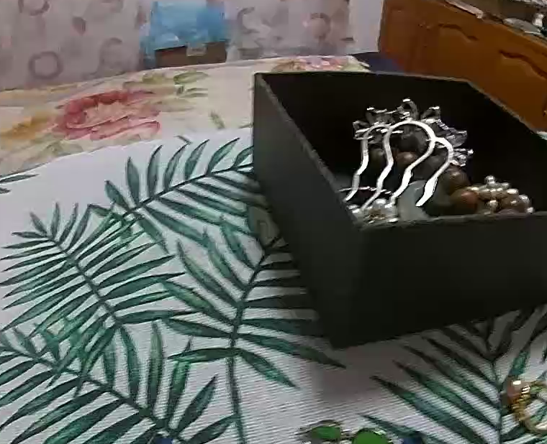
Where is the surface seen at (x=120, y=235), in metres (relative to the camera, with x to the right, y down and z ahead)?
(-0.071, 0.004, 0.198)

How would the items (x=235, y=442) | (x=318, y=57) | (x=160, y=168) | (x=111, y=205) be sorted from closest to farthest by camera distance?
(x=235, y=442) → (x=111, y=205) → (x=160, y=168) → (x=318, y=57)

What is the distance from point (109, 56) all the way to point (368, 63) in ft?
3.694

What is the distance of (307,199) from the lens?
156 mm

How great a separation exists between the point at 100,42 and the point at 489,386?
2020 millimetres

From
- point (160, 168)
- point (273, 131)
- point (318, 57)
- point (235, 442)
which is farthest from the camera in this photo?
point (318, 57)

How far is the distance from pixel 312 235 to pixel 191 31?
1.867 meters

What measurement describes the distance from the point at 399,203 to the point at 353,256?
0.078m

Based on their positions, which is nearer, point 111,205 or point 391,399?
point 391,399

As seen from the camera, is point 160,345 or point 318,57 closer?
point 160,345

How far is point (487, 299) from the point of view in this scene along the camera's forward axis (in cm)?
15.6

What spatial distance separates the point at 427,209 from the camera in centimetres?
19.7

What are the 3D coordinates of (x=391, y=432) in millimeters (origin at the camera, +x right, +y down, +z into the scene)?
(38, 65, 125)

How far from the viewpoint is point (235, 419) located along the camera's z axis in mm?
128

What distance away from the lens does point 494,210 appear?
0.197 m

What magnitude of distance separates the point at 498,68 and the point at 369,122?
5.094ft

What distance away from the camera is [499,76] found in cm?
145.4

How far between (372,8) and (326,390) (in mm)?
2296

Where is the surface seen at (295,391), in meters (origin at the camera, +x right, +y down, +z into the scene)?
(0.007, 0.055, 0.137)

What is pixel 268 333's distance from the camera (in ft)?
0.509

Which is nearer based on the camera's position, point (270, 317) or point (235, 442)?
point (235, 442)

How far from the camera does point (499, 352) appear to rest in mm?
152

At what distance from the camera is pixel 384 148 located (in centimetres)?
22.0
